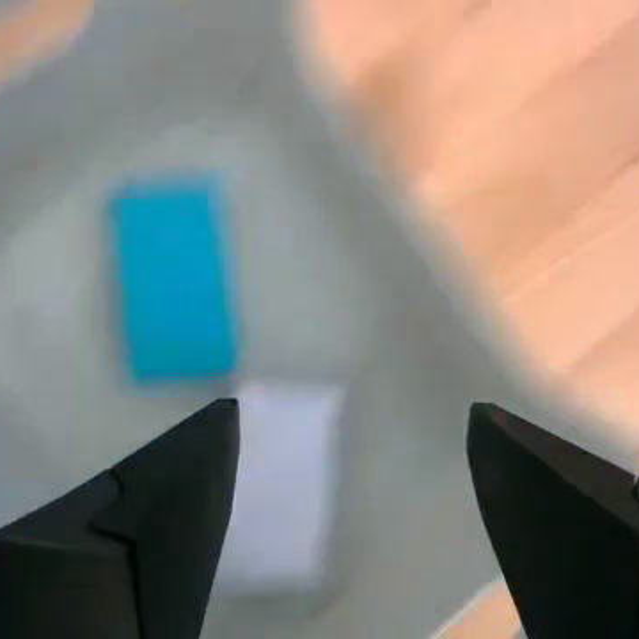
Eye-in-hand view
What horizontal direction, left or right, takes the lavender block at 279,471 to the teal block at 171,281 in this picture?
left
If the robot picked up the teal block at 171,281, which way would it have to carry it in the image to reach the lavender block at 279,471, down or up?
down
